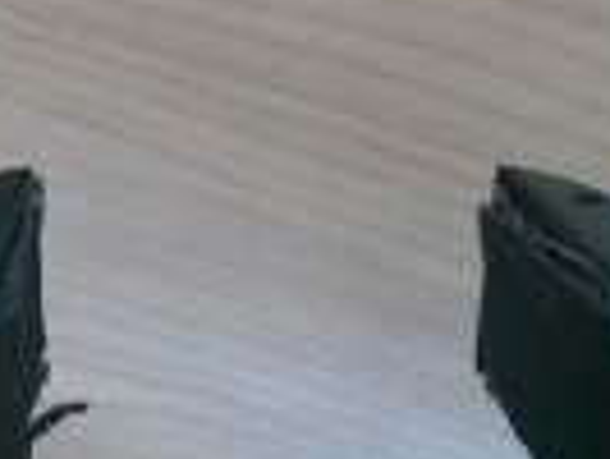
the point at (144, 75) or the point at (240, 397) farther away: The point at (144, 75)
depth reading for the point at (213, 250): 0.168 m
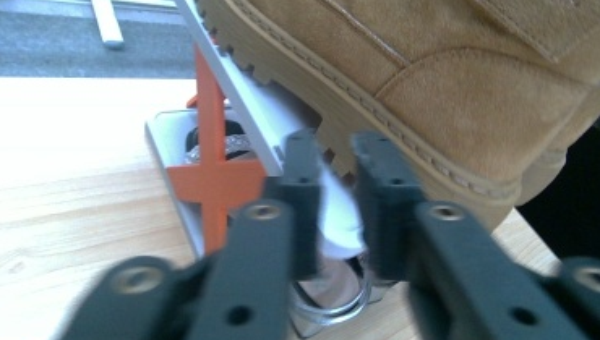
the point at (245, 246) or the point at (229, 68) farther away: The point at (229, 68)
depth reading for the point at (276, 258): 0.063 m
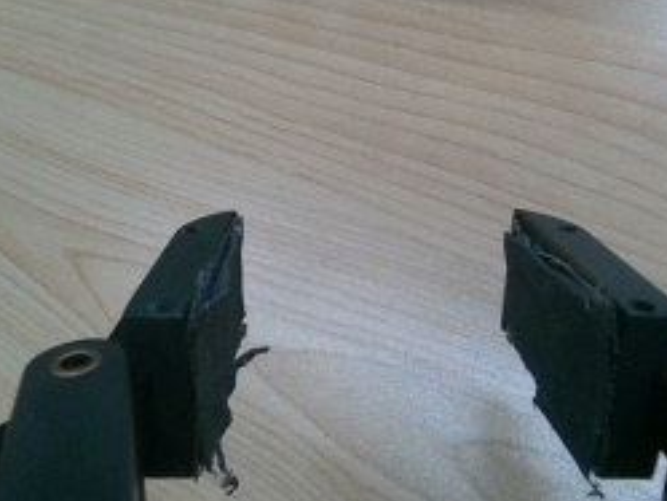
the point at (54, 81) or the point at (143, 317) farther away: The point at (54, 81)
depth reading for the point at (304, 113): 0.200 m
